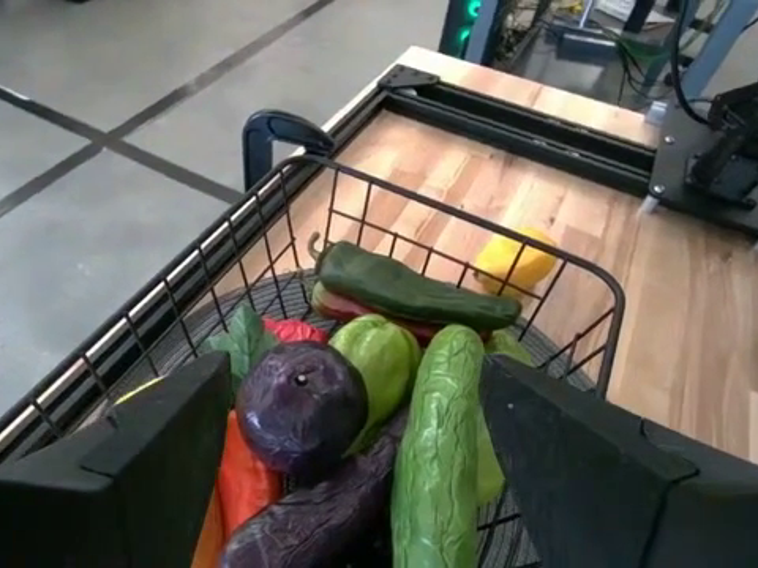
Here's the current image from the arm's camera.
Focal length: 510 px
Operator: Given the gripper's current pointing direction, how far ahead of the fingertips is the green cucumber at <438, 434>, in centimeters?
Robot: I'd say 10.3 cm.
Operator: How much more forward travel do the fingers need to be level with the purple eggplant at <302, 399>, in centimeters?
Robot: Something like 11.5 cm.
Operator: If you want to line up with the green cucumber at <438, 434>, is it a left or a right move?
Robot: My answer: right.
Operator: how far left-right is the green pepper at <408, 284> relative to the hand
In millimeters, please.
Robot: My estimate is 45 mm to the right.
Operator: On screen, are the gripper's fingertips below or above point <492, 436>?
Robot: The gripper's fingertips appear above point <492, 436> in the frame.
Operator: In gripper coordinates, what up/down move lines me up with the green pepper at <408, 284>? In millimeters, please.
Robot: The up/down move of the end effector in its own frame that lines it up with the green pepper at <408, 284> is 52 mm down.
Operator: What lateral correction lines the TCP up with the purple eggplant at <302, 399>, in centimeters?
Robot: That's 1.9 cm to the left.
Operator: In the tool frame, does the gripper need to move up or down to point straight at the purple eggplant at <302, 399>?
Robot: Shift down.
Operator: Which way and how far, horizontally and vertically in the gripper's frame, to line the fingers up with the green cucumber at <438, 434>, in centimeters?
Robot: It's 4.5 cm to the right and 8.9 cm down in the gripper's frame.
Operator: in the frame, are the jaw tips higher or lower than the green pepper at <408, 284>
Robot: In the frame, the jaw tips appear lower than the green pepper at <408, 284>.
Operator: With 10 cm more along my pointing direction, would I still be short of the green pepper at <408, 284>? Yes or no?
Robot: Yes
